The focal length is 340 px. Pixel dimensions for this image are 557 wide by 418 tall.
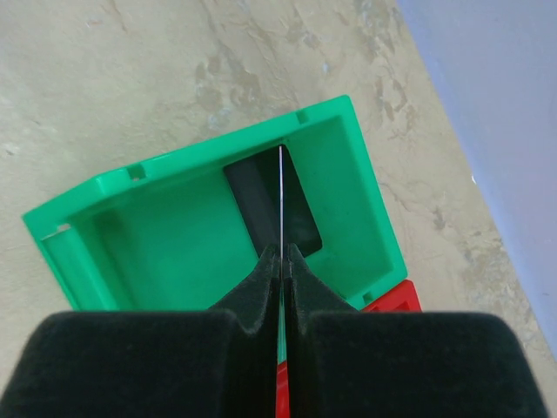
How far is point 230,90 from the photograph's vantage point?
0.248m

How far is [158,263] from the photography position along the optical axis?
0.225 meters

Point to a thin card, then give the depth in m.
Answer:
(281, 187), 0.255 m

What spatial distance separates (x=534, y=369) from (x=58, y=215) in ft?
1.685

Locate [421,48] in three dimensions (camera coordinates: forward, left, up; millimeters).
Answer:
(328, -133, 160)

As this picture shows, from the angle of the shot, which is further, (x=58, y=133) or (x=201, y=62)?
(x=201, y=62)

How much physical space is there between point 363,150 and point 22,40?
20.7 centimetres

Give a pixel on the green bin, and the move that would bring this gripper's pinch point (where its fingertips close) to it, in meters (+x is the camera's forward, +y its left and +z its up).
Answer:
(174,232), offset (0.080, 0.073, 0.003)

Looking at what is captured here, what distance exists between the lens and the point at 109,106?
0.214 meters

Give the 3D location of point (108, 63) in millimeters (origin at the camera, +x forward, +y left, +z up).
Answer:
(214, 111, 95)

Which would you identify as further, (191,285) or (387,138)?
(387,138)

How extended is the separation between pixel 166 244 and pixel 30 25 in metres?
0.150

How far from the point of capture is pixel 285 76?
0.268m

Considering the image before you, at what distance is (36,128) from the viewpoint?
0.198 m

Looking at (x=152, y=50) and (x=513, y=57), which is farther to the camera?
(x=513, y=57)

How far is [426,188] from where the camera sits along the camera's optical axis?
33.3 centimetres

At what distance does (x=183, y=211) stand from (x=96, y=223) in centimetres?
5.3

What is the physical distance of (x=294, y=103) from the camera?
27.0 centimetres

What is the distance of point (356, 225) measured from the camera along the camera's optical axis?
225 millimetres
